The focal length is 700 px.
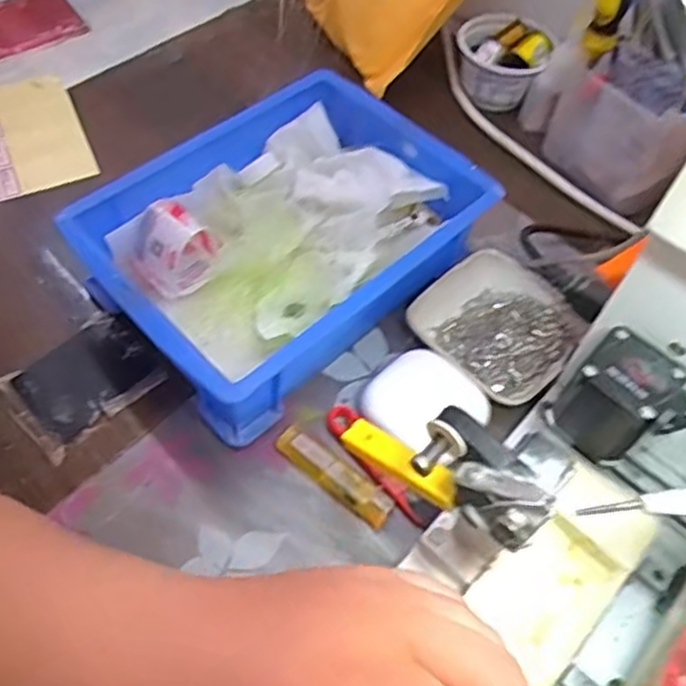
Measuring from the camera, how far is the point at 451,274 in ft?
1.623

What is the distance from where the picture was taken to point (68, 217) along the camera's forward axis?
44.3 cm

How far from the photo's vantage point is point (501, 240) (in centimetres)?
53.5

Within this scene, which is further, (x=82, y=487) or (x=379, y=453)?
(x=82, y=487)

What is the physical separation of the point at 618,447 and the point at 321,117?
0.320m

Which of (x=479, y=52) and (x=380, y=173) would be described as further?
(x=479, y=52)

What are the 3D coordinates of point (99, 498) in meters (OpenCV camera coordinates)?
(-0.144, 0.091, 0.414)

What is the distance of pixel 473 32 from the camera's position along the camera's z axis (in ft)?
1.976

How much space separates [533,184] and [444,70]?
0.140 meters

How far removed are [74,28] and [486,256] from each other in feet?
1.570

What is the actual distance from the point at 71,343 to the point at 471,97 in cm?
39.8

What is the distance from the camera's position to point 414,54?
609 mm

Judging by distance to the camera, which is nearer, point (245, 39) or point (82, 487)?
point (82, 487)

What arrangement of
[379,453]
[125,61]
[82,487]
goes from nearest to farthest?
[379,453] → [82,487] → [125,61]

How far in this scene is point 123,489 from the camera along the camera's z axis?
1.367 feet

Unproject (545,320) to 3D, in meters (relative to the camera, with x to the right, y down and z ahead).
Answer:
(0.135, -0.016, 0.482)

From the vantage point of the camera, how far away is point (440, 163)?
1.603ft

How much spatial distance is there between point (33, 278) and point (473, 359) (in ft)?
1.061

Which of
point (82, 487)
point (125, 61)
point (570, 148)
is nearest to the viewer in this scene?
point (82, 487)

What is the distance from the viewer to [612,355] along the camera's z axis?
0.357 meters

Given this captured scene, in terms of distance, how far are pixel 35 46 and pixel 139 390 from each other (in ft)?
1.387

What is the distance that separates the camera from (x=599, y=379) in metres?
0.351

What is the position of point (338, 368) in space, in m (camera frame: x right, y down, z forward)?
(-0.003, 0.017, 0.477)
